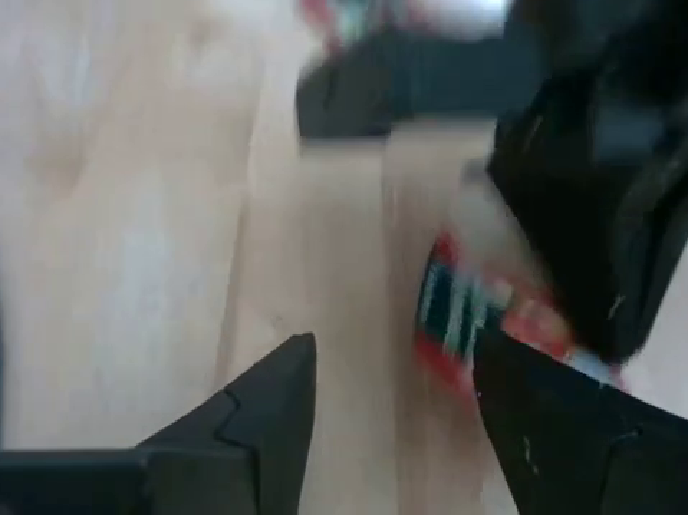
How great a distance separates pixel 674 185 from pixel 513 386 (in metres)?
0.070

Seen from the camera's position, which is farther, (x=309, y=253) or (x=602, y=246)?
(x=309, y=253)

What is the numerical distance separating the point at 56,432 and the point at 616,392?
11.2 cm

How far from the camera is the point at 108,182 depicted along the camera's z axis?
0.463ft

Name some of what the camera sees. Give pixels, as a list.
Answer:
- red packet [461,317]

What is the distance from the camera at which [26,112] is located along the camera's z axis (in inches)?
5.78

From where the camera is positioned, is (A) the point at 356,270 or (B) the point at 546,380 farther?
(A) the point at 356,270

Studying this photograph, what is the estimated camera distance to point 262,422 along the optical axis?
0.211 ft

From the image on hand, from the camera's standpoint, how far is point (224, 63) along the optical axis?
186 mm

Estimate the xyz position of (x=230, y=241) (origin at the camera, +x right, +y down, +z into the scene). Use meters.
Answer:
(-0.034, -0.005, 0.141)

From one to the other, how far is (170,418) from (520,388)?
0.079 metres

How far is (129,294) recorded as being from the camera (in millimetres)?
124

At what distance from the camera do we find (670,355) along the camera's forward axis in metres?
0.165

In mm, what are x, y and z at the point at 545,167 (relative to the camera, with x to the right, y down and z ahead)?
(51, -23, 118)

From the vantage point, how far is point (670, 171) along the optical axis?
0.110 m

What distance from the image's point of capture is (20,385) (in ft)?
0.345

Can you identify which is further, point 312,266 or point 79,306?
point 312,266

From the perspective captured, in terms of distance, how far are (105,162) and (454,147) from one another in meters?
0.131
